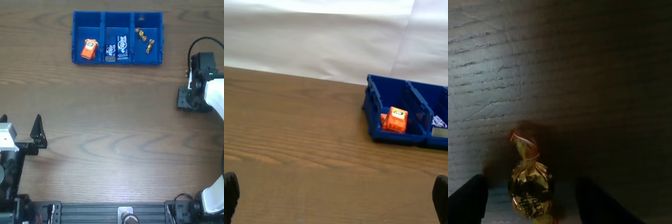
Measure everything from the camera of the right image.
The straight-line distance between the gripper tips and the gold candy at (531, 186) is 1.7cm.
